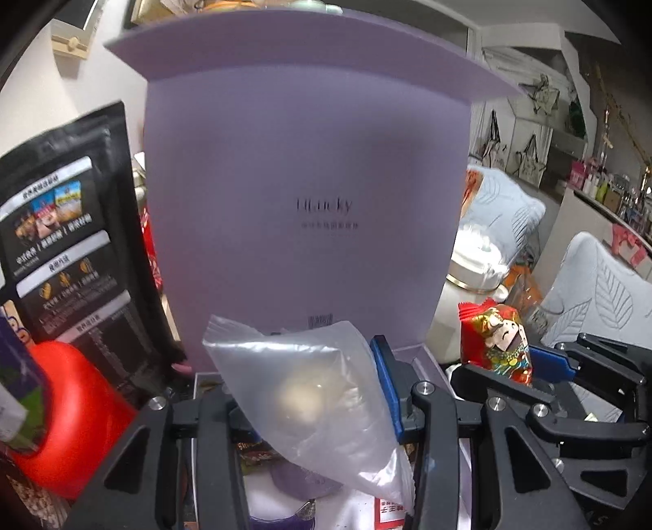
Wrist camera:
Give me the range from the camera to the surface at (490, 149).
140.9 cm
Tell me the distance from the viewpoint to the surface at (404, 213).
16.2 cm
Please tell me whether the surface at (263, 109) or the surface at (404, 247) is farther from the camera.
The surface at (404, 247)
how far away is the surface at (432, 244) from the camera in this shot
17.9 cm
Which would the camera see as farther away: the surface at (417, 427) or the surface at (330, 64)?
The surface at (330, 64)
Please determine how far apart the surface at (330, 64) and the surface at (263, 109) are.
4.7 cm
